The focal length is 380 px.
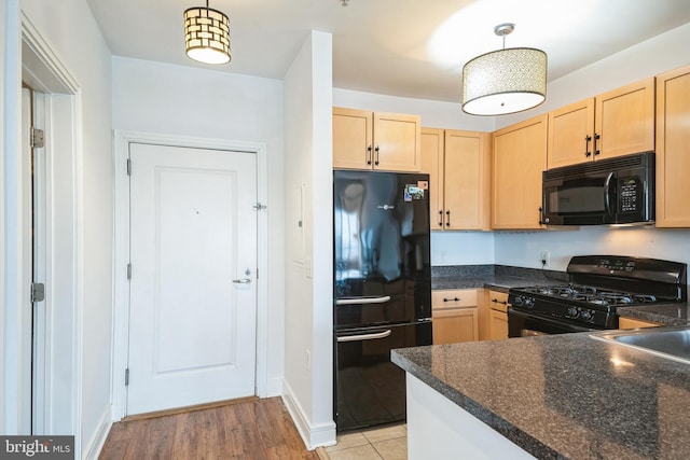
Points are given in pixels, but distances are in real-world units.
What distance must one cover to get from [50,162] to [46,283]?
0.59 meters

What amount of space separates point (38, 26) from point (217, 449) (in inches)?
92.1

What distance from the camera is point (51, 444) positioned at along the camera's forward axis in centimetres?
173

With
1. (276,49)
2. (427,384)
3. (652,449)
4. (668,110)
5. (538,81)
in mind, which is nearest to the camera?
(652,449)

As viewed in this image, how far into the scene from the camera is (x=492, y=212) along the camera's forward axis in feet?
11.5

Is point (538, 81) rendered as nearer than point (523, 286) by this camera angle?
Yes

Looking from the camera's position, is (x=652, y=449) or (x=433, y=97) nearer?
(x=652, y=449)

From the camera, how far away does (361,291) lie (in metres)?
2.48

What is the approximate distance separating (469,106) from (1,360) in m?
2.22

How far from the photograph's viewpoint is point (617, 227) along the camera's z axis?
9.04ft

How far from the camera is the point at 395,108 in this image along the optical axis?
358cm

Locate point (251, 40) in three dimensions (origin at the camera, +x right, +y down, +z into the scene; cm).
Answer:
(-62, -127, 250)

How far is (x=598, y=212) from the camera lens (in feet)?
8.15

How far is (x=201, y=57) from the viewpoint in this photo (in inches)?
69.8

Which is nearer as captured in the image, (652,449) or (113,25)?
(652,449)

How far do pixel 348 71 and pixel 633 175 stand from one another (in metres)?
2.10

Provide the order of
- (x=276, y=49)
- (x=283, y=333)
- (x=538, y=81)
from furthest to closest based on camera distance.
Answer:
(x=283, y=333) → (x=276, y=49) → (x=538, y=81)

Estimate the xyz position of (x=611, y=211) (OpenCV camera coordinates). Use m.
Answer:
(1.71, -0.12, 2.40)

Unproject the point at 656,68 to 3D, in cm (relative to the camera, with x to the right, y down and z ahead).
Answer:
(206, -107, 249)

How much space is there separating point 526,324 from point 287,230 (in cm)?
192

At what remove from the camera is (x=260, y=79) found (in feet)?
10.2

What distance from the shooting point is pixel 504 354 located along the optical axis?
1175 mm

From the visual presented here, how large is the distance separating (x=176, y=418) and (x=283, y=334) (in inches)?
37.7
